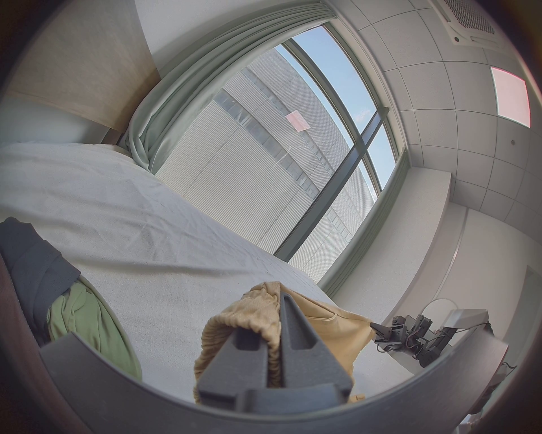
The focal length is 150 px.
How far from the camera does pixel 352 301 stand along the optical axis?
1.631 m

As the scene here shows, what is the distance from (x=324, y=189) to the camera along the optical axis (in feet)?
4.976

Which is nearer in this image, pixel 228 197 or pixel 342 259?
pixel 228 197

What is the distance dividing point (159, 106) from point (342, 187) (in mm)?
1659

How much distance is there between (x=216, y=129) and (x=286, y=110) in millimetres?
641

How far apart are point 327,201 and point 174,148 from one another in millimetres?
1387

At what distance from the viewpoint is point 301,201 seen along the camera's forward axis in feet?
4.798

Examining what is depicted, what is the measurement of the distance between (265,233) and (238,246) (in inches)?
22.10

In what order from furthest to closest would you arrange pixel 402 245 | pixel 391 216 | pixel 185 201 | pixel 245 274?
1. pixel 391 216
2. pixel 402 245
3. pixel 185 201
4. pixel 245 274

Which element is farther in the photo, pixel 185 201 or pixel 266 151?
pixel 266 151

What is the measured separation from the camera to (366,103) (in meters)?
1.470

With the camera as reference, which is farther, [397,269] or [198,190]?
[397,269]

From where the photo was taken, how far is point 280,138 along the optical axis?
3.829 feet

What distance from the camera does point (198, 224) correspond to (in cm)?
67.6

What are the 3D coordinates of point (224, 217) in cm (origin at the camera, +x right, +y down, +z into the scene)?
(-37.0, -0.1, 115.4)

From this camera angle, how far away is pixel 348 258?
1.704 metres

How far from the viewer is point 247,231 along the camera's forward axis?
1.285 m

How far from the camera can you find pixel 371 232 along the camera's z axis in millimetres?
1791

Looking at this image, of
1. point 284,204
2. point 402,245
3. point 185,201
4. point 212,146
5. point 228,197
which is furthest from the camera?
point 402,245

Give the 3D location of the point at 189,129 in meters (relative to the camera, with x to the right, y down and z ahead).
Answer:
(-0.560, -0.606, 0.839)

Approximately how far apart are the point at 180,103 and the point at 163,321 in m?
1.005

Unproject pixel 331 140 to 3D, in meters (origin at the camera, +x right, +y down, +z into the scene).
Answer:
(0.663, -0.830, 1.405)

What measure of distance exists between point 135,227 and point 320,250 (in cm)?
166.5
